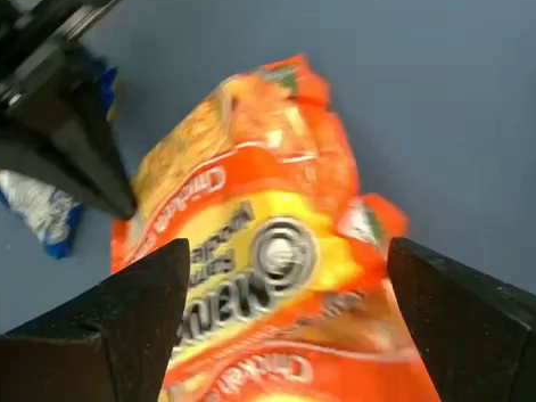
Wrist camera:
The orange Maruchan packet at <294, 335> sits 1.4 inches from the gripper's fingertips.
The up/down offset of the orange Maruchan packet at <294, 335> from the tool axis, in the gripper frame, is 1.4 inches down.
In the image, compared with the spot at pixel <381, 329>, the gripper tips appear higher.
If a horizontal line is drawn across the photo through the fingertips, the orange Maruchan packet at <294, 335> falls below it.
